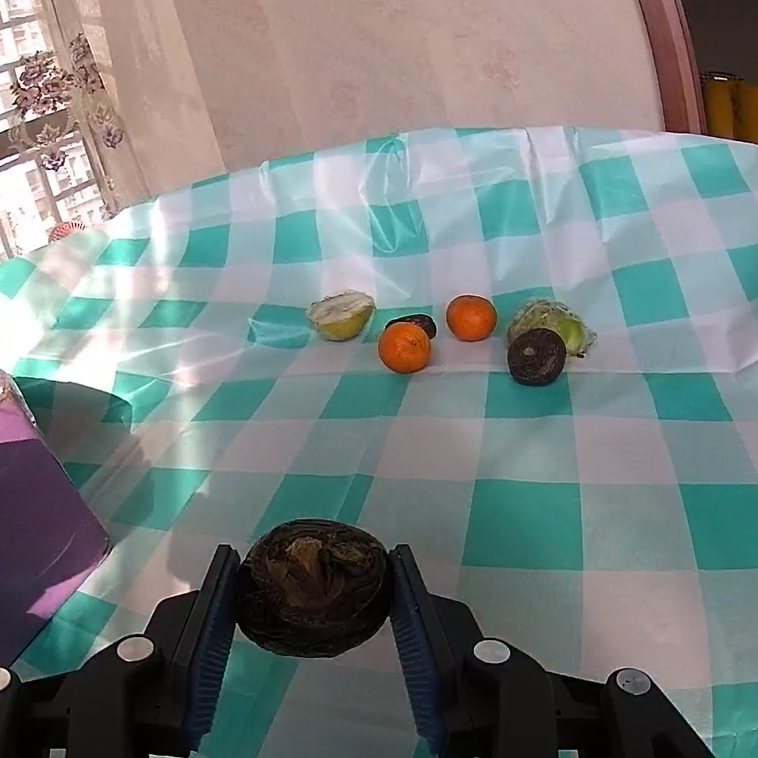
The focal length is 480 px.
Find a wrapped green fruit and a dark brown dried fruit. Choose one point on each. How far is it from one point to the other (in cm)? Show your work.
Wrapped green fruit: at (550, 324), depth ≈ 30.3 cm
Dark brown dried fruit: at (315, 600), depth ≈ 10.6 cm
Difference across the image ≈ 20.5 cm
Depth difference = 30.3 − 10.6 = 19.7 cm
Straight-line distance = √(difference across the image² + depth difference²) = √(20.5² + 19.7²) = 28.4 cm
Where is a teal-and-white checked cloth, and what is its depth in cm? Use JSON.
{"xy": [582, 518], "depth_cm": 20.6}
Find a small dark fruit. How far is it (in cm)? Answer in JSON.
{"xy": [427, 327], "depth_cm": 37.0}
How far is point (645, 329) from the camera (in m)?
0.302
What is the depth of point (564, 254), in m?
0.363
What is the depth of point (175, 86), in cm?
79.8
